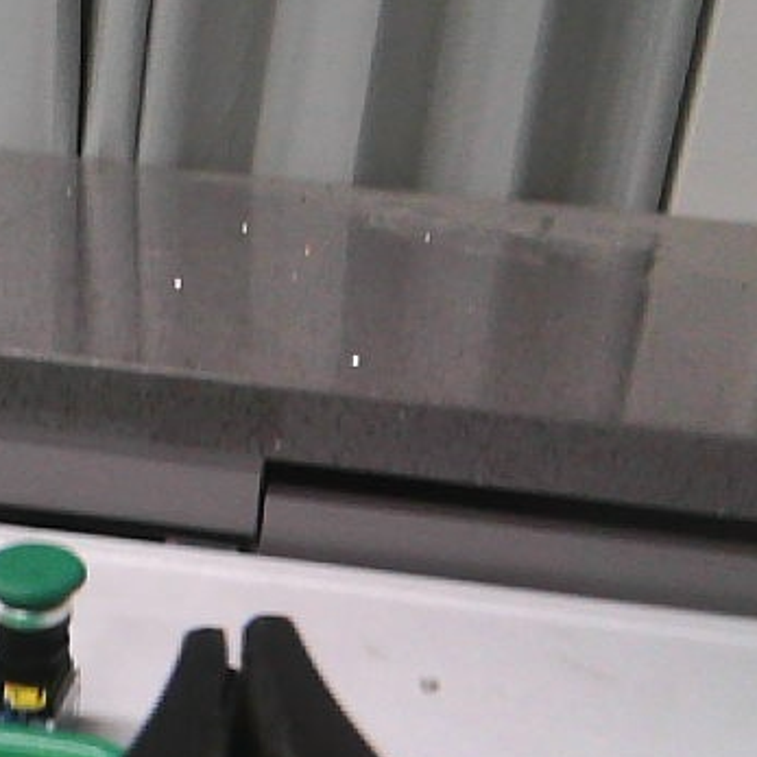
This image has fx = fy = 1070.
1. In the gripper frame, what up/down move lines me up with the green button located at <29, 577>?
Down 11.8 centimetres.
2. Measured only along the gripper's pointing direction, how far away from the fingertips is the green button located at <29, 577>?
23.8 centimetres.
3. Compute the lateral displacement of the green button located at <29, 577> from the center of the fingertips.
Left 7.5 centimetres.
